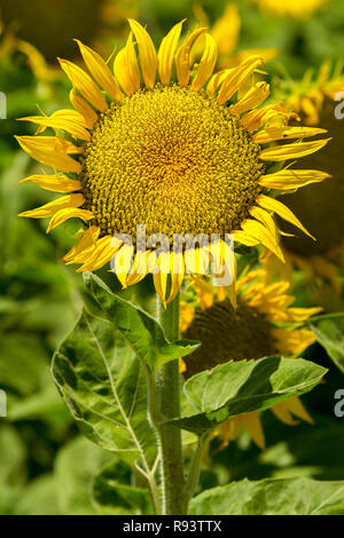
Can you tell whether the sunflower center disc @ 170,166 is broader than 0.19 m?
No.
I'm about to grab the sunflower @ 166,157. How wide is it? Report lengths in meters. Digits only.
0.250
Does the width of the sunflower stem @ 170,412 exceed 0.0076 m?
Yes.
